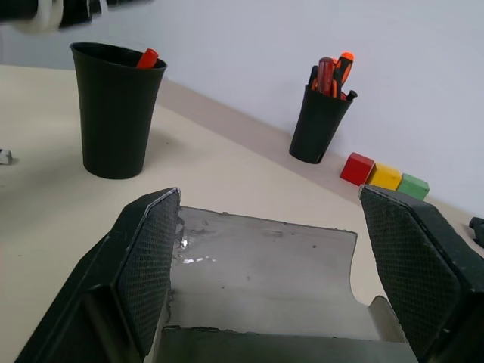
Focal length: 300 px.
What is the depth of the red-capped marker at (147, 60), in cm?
24.8
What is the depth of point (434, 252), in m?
0.063
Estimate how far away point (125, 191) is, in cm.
28.7
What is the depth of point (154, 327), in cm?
7.5
